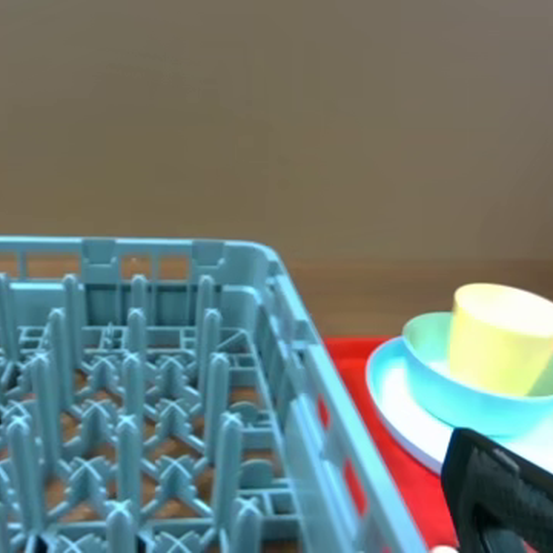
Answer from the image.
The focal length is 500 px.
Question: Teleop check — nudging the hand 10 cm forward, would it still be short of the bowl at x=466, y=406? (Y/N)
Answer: Y

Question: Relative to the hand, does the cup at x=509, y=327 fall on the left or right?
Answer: right

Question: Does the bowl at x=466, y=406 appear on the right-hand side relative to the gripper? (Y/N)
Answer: Y

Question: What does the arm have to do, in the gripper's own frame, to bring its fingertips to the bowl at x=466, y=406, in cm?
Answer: 18.4 right, 16.3 down and 20.3 forward

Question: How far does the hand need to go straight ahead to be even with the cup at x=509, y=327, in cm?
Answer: 22.0

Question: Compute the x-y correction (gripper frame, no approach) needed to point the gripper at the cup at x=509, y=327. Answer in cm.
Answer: 20.9 right and 10.9 down

